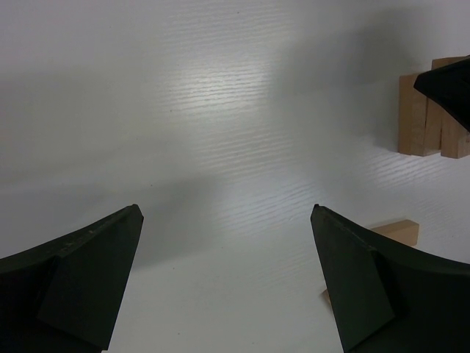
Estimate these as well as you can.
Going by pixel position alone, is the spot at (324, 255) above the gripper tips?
No.
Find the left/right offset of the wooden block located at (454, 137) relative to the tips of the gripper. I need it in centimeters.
Roughly 18.5 centimeters to the right.
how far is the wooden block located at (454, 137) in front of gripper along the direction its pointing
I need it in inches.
About 3.6 inches, forward only.
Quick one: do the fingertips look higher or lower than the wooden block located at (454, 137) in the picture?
In the picture, the fingertips appear lower than the wooden block located at (454, 137).
